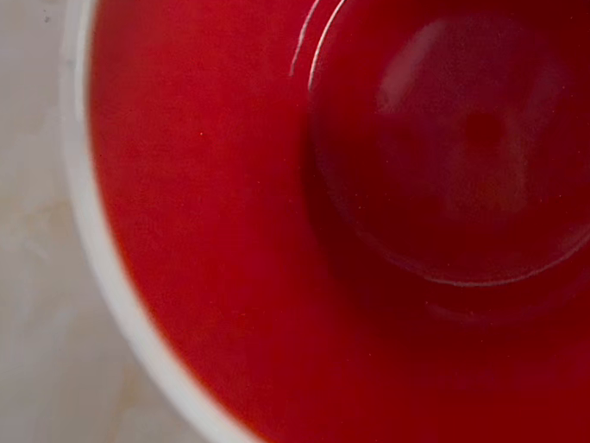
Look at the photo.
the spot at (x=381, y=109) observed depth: 5 inches
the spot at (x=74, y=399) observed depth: 7 inches
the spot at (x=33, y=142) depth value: 7 inches
